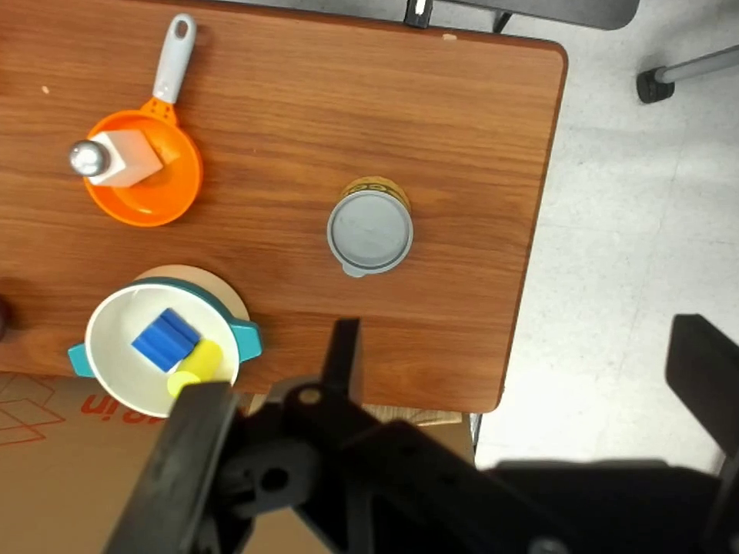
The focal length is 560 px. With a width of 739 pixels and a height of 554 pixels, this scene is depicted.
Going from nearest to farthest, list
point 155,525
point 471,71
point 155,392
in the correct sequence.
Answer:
point 155,525 → point 471,71 → point 155,392

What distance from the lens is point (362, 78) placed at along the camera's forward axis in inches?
17.49

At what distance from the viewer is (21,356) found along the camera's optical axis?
1.822ft

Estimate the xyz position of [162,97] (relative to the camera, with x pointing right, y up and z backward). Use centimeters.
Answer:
(-15.3, 13.3, -43.2)

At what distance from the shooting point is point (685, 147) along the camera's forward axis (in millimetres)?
1156

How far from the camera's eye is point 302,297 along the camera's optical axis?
0.52 metres

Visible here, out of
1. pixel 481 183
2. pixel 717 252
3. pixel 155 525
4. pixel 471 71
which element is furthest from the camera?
pixel 717 252

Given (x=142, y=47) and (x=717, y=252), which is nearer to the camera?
(x=142, y=47)

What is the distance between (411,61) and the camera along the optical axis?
1.433 ft

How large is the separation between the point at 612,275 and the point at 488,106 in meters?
0.96

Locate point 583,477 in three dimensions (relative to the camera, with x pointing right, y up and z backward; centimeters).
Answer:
(3.5, -3.3, -9.1)

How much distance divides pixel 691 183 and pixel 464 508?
1.33 m

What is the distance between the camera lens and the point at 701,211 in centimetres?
120.7

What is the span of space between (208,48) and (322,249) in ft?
0.59

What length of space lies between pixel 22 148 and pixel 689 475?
0.53 metres

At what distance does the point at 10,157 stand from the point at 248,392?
0.28 meters

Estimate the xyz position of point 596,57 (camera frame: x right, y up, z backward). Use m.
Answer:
(0.456, 0.441, -1.099)

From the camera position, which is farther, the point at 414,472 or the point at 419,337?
the point at 419,337

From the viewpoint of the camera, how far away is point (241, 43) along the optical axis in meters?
0.44

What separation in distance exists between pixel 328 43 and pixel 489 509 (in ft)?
1.38

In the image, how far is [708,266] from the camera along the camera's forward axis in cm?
125.6

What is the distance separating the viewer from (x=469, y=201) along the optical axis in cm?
47.4
